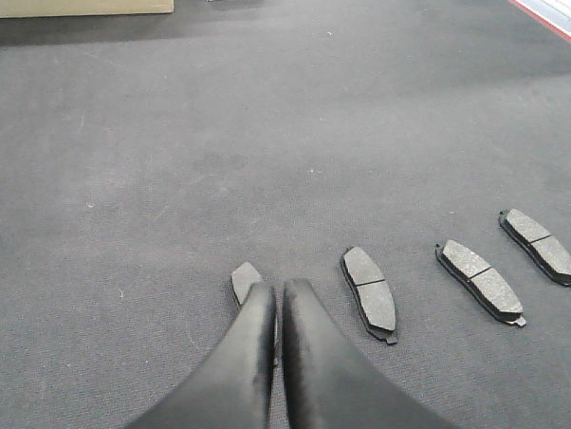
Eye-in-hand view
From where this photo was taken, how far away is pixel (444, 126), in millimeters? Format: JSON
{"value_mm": 700}
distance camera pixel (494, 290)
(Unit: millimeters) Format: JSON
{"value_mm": 479}
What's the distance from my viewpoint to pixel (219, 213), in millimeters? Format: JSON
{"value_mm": 555}
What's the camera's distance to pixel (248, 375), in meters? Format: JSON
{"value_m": 0.082}
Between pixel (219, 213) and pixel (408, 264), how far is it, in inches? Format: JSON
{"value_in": 8.7}
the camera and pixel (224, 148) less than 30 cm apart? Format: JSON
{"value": false}
